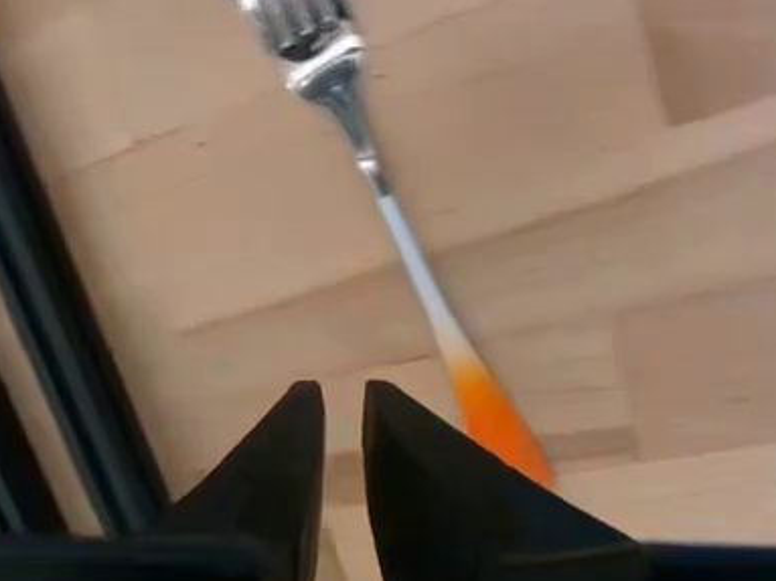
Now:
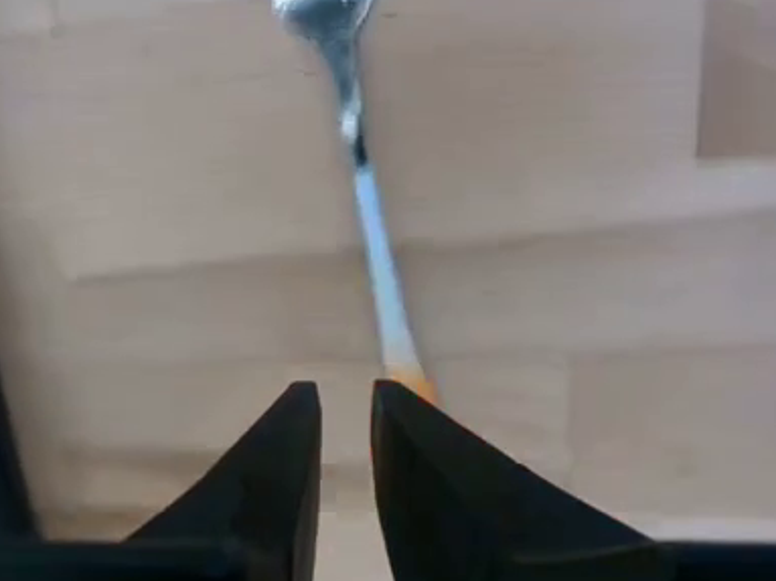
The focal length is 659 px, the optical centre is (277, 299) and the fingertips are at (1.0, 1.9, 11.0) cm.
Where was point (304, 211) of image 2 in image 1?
[347, 241]
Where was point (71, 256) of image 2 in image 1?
[176, 313]
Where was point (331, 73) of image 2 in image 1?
[343, 129]
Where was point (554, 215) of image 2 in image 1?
[559, 197]
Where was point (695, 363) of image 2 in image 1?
[725, 299]
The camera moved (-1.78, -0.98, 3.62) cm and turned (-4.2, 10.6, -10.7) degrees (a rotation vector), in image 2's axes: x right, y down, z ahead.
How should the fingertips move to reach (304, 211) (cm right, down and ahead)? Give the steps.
Same point in image 1: (347, 241)
Lens distortion: small
Without the rotation = (347, 241) rotated by (4.2, -10.6, 10.7) degrees = (240, 195)
Shift in x = 240 - 304 = -64 px
Pixels from centre = 240 - 277 = -37 px
Depth = (focal length × move right - pixels from centre × move ahead) / shift = (659 × (-1.78) - (-37) × 3.62) / (-64) = (-1173.02 - (-133.94)) / (-64) = -1039.08 / (-64) = 16.2 cm
Right of the camera = (x - centre x) × depth / focal length = (304 - 277) × 16.2 / 659 = 0.7 cm
Down from the camera = (y - centre y) × depth / focal length = (211 - 299) × 16.2 / 659 = -2.2 cm
Offset = (right, down, depth) - fingertips = (0.7, -2.2, 16.2) - (1.0, 1.9, 11.0) = (-0.3, -4.1, 5.2) cm
If I closed now, would that point be between the fingertips? no
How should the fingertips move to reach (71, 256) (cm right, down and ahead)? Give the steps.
Same point in image 1: (176, 313)
Lens distortion: small
Without the rotation = (176, 313) rotated by (4.2, -10.6, 10.7) degrees = (50, 233)
Shift in y = 233 - 256 = -23 px
Pixels from centre = 233 - 299 = -66 px
Depth = (focal length × move down - pixels from centre × move ahead) / shift = (659 × (-0.98) - (-66) × 3.62) / (-23) = (-645.82 - (-238.92)) / (-23) = -406.9 / (-23) = 17.7 cm
Right of the camera = (x - centre x) × depth / focal length = (71 - 277) × 17.7 / 659 = -5.5 cm
Down from the camera = (y - centre y) × depth / focal length = (256 - 299) × 17.7 / 659 = -1.2 cm
Offset = (right, down, depth) - fingertips = (-5.5, -1.2, 17.7) - (1.0, 1.9, 11.0) = (-6.5, -3.1, 6.7) cm
If I closed now, would that point be between the fingertips? no
